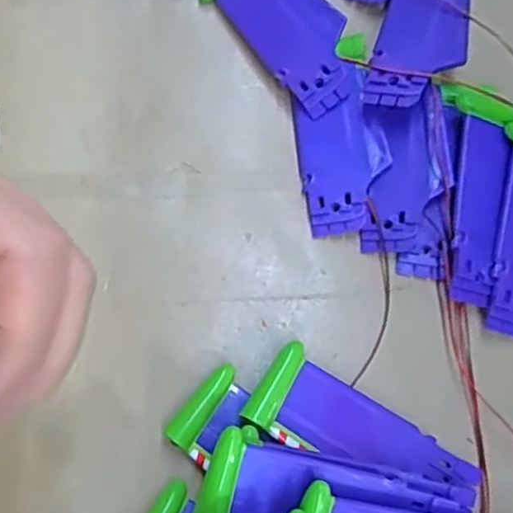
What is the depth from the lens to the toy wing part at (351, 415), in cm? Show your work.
Edge pixels: (274, 357), (475, 490)
True size parallel to the image plane ≈ 9.2 cm
Size in pixels = √((475 - 274)² + (490 - 357)²) = 241 px
Focal length ≈ 660 px
Depth = focal length × true size / size in pixels = 660 × 9.2 / 241 = 25.2 cm
